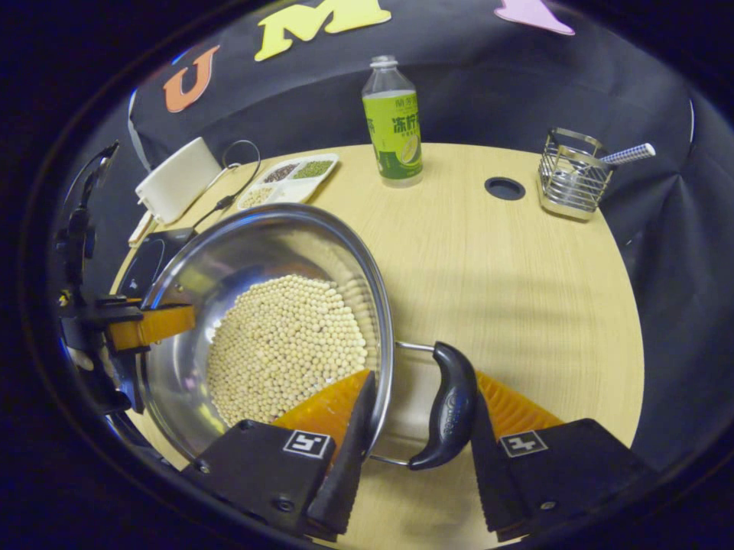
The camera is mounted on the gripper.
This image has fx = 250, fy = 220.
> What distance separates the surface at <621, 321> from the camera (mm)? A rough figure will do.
131
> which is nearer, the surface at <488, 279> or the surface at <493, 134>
surface at <488, 279>
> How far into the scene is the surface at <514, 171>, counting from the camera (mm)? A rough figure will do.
296
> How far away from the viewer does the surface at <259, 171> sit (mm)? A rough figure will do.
496
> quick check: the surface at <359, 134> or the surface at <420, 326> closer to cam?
surface at <420, 326>
